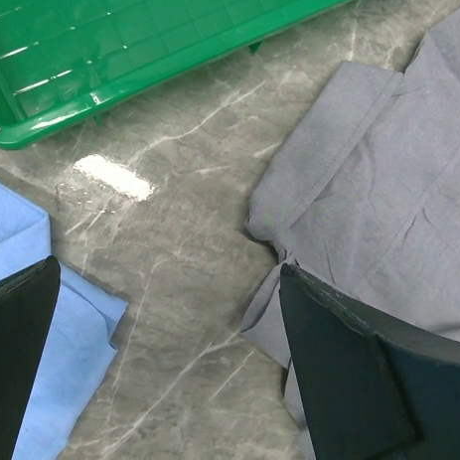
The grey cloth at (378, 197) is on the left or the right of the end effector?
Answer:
Right
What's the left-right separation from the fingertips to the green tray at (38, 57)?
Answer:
Left by 9.6 centimeters
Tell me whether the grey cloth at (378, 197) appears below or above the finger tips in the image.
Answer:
Above
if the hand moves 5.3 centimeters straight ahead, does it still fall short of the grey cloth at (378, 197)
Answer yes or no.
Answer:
Yes
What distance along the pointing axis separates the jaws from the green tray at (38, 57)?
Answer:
~17.4 centimeters
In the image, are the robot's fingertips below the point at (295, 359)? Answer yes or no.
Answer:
No
